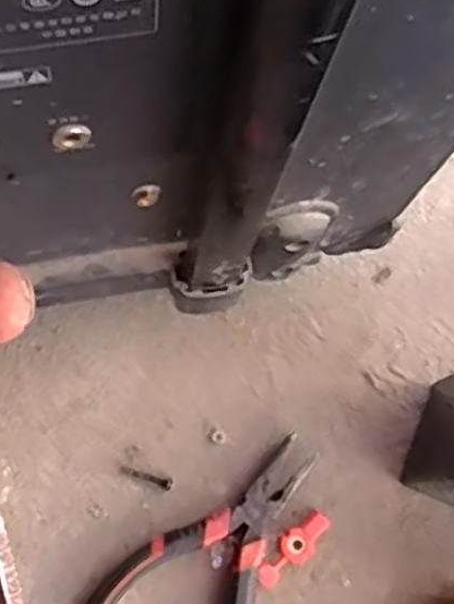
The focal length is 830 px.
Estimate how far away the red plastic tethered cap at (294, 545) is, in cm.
44.5
